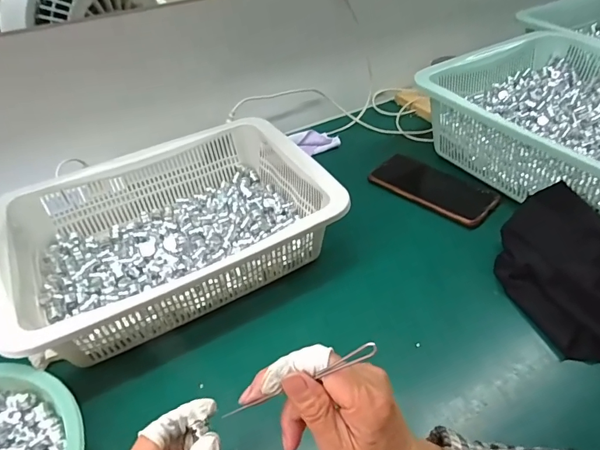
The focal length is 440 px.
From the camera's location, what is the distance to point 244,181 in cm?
58.9

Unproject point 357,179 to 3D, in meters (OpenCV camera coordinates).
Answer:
(0.081, -0.064, 0.613)

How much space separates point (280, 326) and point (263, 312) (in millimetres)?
23

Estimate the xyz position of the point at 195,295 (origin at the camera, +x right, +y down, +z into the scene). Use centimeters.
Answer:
(-10.7, 7.3, 45.9)

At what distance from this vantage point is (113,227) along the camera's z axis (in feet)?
1.78

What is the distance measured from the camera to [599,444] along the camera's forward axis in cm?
36.1

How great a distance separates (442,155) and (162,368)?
0.46m

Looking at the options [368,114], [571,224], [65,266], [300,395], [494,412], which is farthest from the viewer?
[368,114]

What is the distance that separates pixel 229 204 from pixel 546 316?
37.4 cm

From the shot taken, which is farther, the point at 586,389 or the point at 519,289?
the point at 519,289

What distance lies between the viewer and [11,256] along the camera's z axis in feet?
1.42

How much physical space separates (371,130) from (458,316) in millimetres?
381

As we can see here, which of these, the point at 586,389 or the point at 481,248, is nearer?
the point at 586,389

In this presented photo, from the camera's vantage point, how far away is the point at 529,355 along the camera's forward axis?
39.8 centimetres

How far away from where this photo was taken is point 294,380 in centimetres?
24.4

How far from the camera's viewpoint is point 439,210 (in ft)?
1.82

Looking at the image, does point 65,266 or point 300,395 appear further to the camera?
point 65,266

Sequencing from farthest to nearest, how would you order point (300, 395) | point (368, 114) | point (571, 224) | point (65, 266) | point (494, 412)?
point (368, 114), point (65, 266), point (571, 224), point (494, 412), point (300, 395)

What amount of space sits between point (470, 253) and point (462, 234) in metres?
0.03

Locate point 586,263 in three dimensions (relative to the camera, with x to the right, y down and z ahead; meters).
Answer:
(0.275, 0.037, 0.405)

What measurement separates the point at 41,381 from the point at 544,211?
476 mm

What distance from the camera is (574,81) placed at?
685 mm

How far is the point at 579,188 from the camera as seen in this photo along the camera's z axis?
1.512 feet
